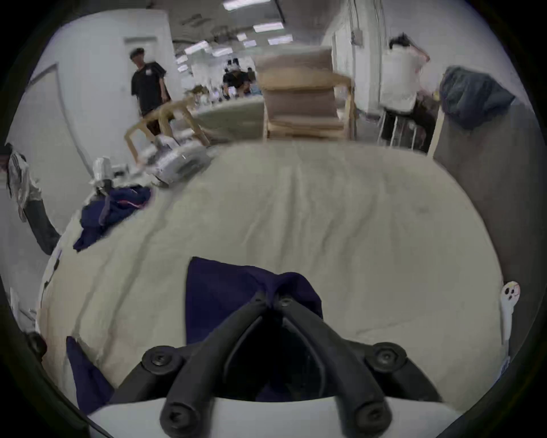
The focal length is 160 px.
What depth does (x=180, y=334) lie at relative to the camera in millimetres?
154

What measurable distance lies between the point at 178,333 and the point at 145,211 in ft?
1.04

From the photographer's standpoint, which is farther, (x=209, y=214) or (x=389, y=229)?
(x=209, y=214)

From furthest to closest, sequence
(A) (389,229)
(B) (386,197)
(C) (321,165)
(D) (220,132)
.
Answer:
(D) (220,132), (C) (321,165), (B) (386,197), (A) (389,229)

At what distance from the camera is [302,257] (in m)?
0.23

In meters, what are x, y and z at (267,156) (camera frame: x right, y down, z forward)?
(-0.019, -0.185, 0.455)

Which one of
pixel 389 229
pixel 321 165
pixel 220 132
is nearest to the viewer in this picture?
pixel 389 229

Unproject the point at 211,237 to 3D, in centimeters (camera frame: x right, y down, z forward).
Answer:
(-10.5, 3.0, 26.2)

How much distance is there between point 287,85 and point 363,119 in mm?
2765

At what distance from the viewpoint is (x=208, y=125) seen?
1428 millimetres

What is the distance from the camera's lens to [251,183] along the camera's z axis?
1.176 feet

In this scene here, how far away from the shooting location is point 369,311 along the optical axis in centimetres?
16.0

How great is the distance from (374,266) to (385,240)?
0.06 m

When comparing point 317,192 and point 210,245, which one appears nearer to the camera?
point 210,245

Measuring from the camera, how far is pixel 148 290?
0.639ft

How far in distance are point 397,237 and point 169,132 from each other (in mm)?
1083

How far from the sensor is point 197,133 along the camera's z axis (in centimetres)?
94.9

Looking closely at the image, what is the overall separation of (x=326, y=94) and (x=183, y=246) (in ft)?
2.73

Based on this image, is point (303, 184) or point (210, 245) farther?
point (303, 184)

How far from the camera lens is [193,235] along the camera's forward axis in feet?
0.88

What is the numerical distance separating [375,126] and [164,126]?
319.1 cm

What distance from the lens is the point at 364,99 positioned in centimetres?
216.3

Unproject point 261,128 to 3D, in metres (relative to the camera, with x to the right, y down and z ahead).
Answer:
(-0.113, -0.883, 1.420)
